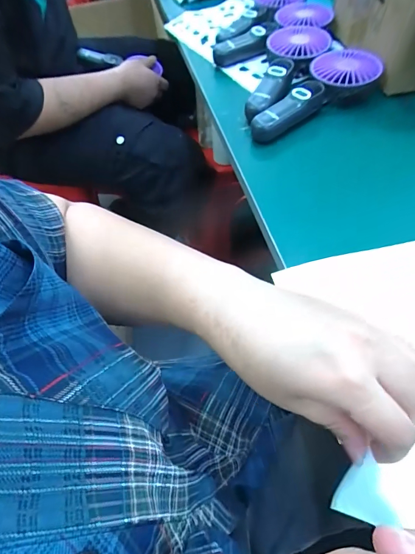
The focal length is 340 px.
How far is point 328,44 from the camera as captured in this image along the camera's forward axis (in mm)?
444

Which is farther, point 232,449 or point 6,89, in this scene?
point 6,89

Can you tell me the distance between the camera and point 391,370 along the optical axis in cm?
18.1

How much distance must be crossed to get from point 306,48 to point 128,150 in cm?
38.6

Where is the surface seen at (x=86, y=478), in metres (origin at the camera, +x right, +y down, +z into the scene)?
(-0.054, 0.091, 0.154)

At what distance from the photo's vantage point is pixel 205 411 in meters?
0.346

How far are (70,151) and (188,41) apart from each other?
300mm

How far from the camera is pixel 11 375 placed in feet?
0.496

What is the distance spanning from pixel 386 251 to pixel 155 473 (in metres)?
0.258

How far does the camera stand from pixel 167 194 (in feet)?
2.452

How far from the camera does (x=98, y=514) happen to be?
151 millimetres

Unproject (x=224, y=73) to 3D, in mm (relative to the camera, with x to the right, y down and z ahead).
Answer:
(24, -293, 495)

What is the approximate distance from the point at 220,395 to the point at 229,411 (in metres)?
0.019

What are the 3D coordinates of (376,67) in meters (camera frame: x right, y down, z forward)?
(0.204, -0.252, 0.412)

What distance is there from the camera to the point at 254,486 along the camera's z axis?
0.308 meters

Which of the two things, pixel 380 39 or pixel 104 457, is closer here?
pixel 104 457

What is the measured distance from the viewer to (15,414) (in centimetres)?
14.2

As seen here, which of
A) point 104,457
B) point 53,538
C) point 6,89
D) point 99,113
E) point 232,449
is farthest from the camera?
point 99,113

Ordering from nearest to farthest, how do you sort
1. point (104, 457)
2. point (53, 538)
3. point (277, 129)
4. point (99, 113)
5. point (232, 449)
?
1. point (53, 538)
2. point (104, 457)
3. point (232, 449)
4. point (277, 129)
5. point (99, 113)

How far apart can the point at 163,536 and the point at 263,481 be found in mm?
165

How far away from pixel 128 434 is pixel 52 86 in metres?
0.681

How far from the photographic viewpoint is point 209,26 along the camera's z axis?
560mm

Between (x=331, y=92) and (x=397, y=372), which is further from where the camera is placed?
(x=331, y=92)
